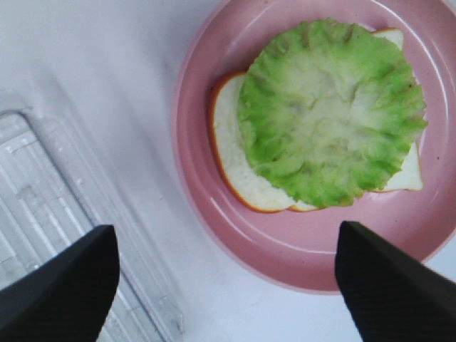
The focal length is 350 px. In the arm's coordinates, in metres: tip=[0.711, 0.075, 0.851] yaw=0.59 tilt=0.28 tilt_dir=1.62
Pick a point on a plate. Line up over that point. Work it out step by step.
Plate: pixel (287, 246)
Spot straight below the gripper: (200, 186)
Gap right in the picture ≈ 0.063 m
Gap up in the picture ≈ -0.046 m
Picture right, in the arm's axes = (cos(yaw), sin(yaw)) = (cos(0.59), sin(0.59)) = (0.831, 0.556)
Picture up, in the arm's axes = (-sin(yaw), cos(yaw)) = (-0.556, 0.831)
Move = gap right × picture right + gap up × picture up = 0.063 × (0.831, 0.556) + (-0.046) × (-0.556, 0.831) = (0.078, -0.003) m
New position = tip + move = (0.711, 0.075) + (0.078, -0.003) = (0.789, 0.072) m
Length of the move = √(0.078² + (-0.003)²) = 0.078 m
Lined up to begin with (within 0.02 m)? 0.078 ≥ 0.02, so no
